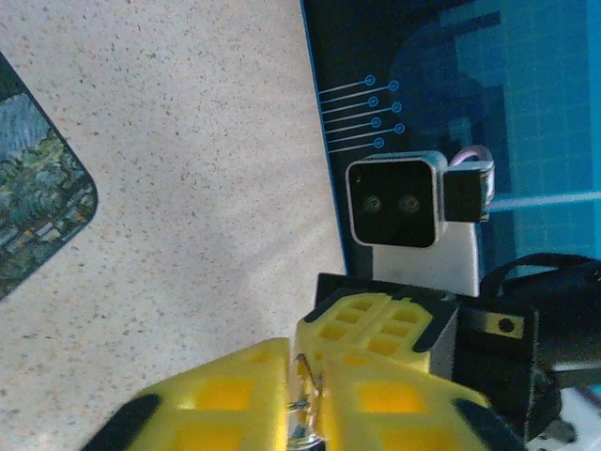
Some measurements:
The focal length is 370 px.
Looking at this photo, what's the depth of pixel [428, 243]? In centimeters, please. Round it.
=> 17 centimetres
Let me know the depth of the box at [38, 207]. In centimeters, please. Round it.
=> 12 centimetres
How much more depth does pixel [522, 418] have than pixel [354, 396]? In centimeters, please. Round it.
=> 8 centimetres
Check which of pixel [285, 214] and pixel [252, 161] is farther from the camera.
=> Pixel [285, 214]
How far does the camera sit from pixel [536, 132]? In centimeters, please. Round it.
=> 57 centimetres
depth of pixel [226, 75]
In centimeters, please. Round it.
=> 38 centimetres
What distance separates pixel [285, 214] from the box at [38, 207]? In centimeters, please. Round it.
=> 36 centimetres
